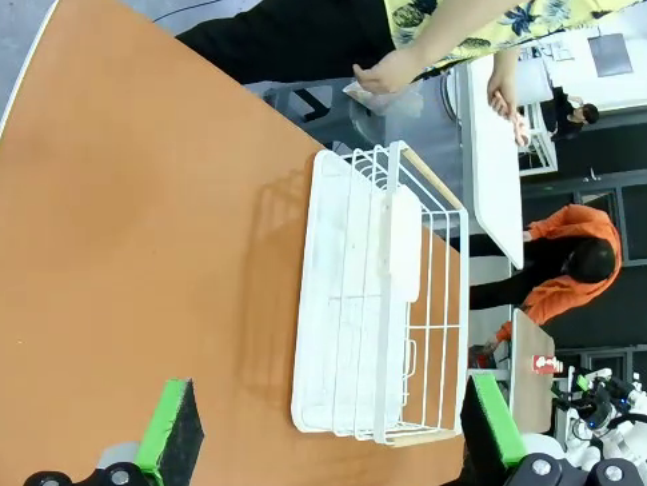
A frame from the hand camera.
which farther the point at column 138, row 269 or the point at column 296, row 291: point at column 296, row 291
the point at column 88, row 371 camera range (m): 0.395
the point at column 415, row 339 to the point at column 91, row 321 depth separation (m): 0.551
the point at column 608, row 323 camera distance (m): 4.364
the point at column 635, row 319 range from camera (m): 4.183
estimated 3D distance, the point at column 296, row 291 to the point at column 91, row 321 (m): 0.313
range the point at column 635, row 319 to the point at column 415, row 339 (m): 4.442
